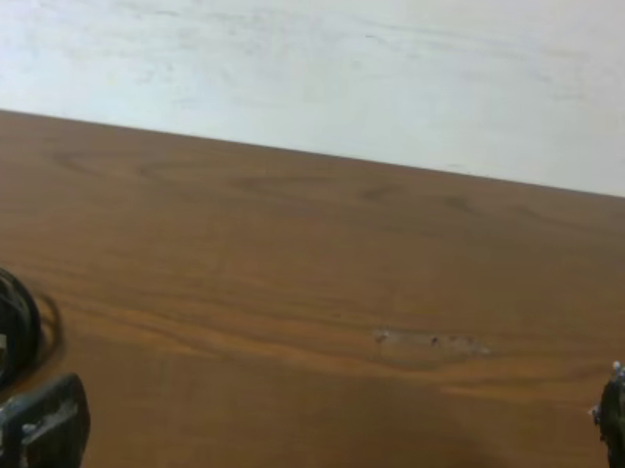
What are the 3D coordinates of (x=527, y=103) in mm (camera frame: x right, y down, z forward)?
(242, -147, 560)

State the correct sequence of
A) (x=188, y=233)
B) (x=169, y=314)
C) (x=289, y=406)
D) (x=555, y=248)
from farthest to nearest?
(x=555, y=248) > (x=188, y=233) > (x=169, y=314) > (x=289, y=406)

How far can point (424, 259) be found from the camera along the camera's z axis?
44.3cm

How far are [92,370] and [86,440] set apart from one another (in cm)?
24.3

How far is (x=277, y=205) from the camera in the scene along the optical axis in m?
0.506

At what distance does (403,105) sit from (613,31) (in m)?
0.228

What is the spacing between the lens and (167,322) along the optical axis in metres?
0.351

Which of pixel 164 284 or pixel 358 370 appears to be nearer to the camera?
pixel 358 370

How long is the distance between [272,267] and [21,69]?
1.421 ft

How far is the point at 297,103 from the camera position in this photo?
1.941 ft

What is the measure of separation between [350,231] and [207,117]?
0.254m

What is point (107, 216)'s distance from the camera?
46.2 cm

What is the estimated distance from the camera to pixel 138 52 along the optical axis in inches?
22.99

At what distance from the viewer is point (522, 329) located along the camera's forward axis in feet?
1.229

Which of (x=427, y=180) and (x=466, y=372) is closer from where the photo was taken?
(x=466, y=372)

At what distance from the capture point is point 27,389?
0.295m

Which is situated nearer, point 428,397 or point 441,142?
point 428,397

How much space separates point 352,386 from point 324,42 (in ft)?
1.269

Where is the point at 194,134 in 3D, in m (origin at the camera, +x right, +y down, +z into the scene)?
(-0.143, -0.121, 0.629)

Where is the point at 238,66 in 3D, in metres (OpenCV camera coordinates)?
(-0.083, -0.189, 0.578)

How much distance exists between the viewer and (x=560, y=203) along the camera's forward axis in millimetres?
568

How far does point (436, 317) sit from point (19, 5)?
1.842ft

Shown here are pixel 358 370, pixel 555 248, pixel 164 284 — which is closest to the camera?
pixel 358 370
